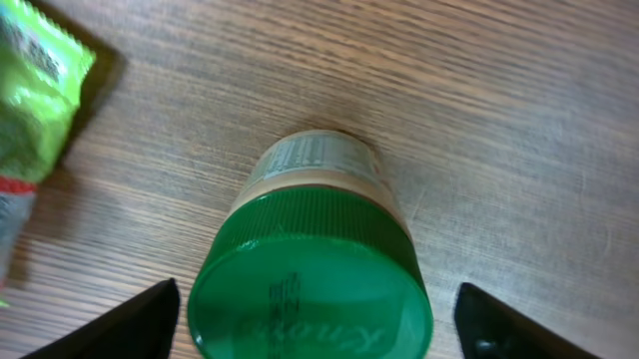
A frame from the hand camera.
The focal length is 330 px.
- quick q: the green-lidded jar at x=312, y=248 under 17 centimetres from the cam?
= yes
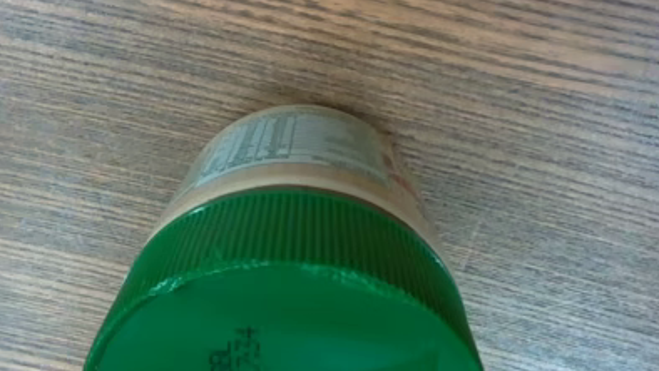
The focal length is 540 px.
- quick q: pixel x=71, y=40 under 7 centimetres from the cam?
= no
